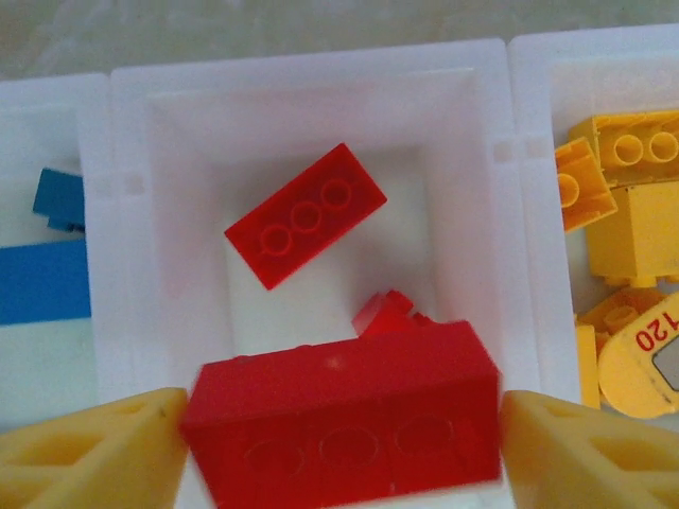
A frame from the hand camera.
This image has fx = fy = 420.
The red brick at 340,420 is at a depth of 7.8 centimeters.
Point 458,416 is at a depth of 8.0 centimeters.
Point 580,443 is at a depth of 6.6 centimeters.
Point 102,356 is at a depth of 12.3 centimeters.
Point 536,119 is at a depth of 12.6 centimeters.
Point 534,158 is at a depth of 12.6 centimeters.
